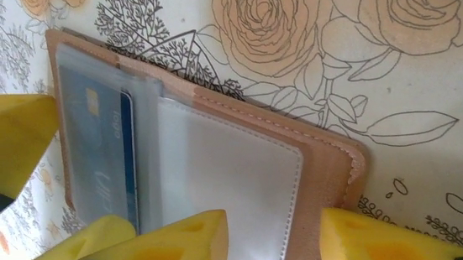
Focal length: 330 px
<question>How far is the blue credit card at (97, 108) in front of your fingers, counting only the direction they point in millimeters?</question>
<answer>64 mm.</answer>
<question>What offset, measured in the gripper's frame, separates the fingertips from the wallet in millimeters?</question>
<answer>Left by 22 mm / up by 6 mm / forward by 28 mm.</answer>
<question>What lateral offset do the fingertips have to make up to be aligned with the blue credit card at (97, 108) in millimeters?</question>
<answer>Left by 80 mm.</answer>
